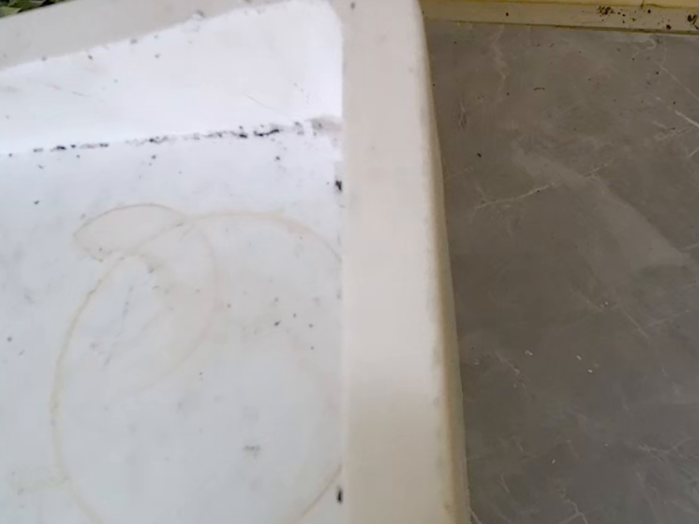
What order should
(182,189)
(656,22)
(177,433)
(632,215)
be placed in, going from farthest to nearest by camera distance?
1. (656,22)
2. (632,215)
3. (182,189)
4. (177,433)

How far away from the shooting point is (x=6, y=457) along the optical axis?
13.3 centimetres

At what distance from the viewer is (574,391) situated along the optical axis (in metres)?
0.349

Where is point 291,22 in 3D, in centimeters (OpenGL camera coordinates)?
(-1.0, 4.4, -12.5)

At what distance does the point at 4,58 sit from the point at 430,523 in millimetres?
133

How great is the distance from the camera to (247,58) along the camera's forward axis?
0.133 metres

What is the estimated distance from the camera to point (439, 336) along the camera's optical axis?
0.298 feet

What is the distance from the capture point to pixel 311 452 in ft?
0.372

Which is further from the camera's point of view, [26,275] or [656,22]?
[656,22]

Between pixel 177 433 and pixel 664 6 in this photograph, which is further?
pixel 664 6

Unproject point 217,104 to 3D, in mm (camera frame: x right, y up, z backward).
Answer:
(-28, 33, -143)

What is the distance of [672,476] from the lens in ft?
1.066

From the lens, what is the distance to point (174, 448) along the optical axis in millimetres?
122

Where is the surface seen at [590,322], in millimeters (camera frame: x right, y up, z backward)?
(145, -34, -362)

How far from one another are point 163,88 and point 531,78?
34.9 centimetres

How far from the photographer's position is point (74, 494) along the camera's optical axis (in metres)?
0.125

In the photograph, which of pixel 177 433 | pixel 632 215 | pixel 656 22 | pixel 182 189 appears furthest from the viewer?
pixel 656 22

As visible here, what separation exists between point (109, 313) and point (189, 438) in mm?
34

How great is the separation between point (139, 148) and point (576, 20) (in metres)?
0.392

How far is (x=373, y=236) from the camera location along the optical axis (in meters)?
0.100

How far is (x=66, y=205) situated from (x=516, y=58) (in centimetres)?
36.6

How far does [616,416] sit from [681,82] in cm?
22.6
